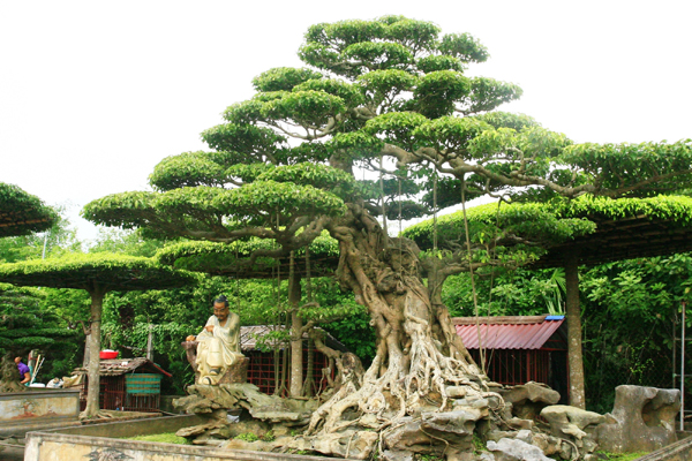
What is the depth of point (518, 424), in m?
8.031
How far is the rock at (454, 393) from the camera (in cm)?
800.8
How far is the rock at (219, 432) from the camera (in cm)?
885.2
